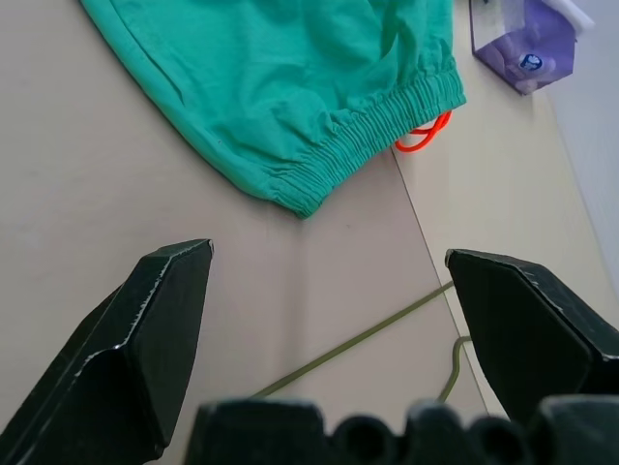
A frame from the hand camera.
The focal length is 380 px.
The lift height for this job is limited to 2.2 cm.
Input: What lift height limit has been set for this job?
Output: The lift height limit is 2.2 cm.
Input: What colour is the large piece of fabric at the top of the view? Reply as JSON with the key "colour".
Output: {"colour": "green"}
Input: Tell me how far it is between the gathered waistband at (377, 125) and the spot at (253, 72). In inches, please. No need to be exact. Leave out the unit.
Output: 3
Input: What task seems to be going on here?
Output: The gripper seems to be about to handle a garment lying on the table.
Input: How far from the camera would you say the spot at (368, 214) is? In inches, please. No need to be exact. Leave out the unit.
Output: 10
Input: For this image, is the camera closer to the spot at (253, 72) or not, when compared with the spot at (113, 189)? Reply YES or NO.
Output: NO
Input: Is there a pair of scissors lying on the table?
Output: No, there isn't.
